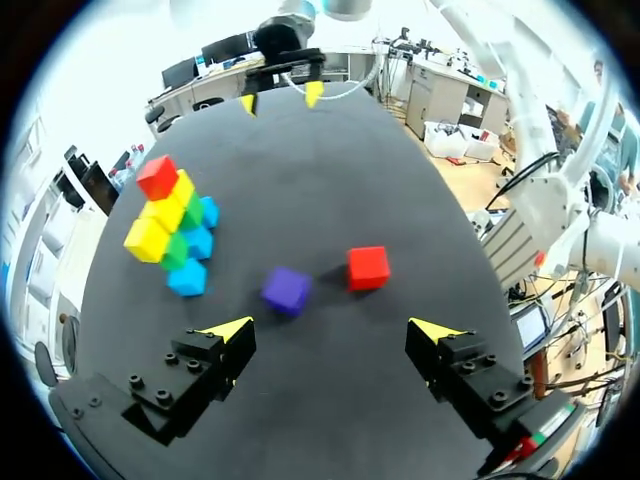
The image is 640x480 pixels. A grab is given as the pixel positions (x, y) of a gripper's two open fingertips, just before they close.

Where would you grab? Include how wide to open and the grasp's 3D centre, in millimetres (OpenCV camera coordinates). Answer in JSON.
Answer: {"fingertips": [[336, 275], [393, 271]], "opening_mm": 55, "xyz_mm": [34, 27, 196]}

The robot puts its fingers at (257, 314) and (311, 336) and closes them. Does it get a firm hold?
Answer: No

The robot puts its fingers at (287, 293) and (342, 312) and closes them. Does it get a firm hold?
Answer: No

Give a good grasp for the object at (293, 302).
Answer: [[277, 337], [305, 259]]

